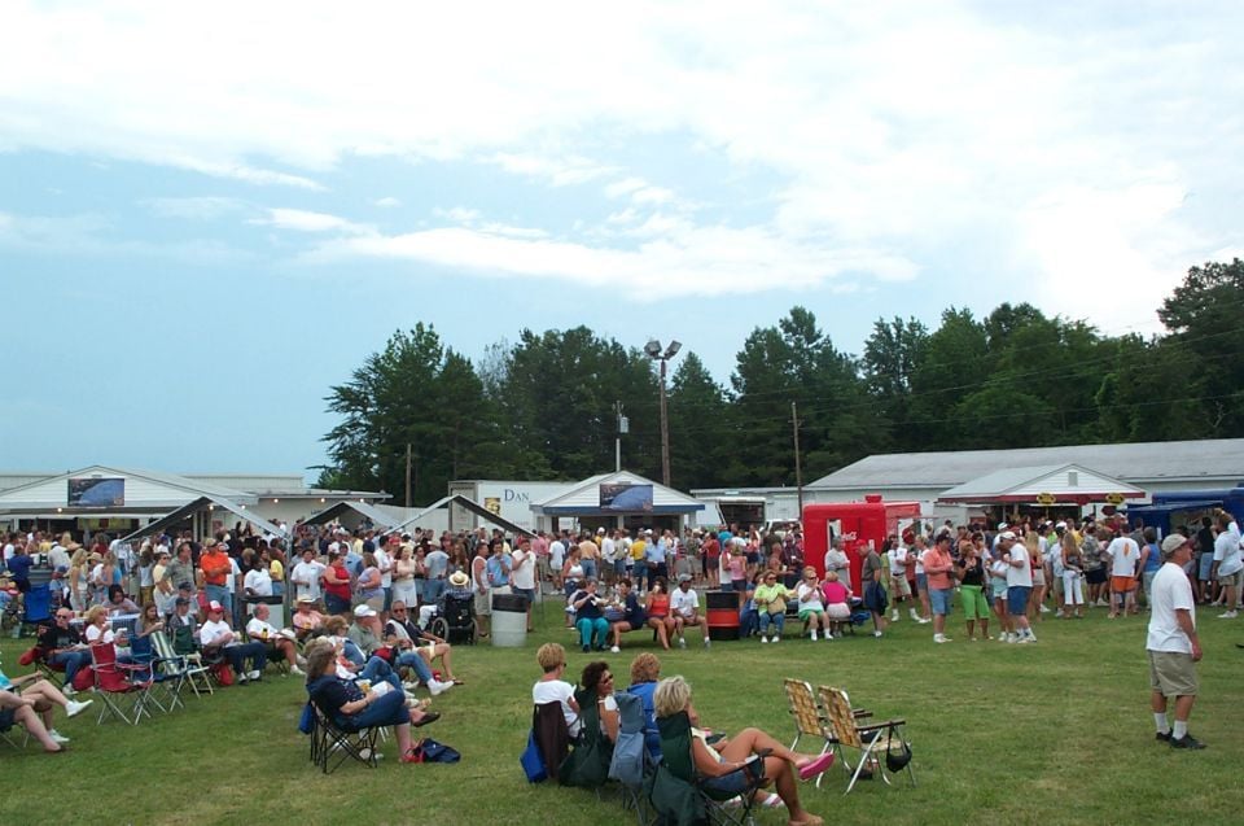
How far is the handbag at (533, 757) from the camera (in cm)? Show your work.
Edge pixels: (530, 732), (545, 781)
Actual size ≈ 36.2 cm
Size in the image = sqrt((545 - 530)^2 + (781 - 732)^2) = 51 px
Focal length ≈ 1150 px
Depth = focal length * actual size / size in the image = 1150 * 36.2 / 51 = 816.3 cm
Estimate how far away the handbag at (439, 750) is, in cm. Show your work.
Edge pixels: (419, 752), (460, 754)
Actual size ≈ 32.0 cm
Size in the image = sqrt((460 - 419)^2 + (754 - 752)^2) = 41 px
Depth = focal length * actual size / size in the image = 1150 * 32.0 / 41 = 897.6 cm
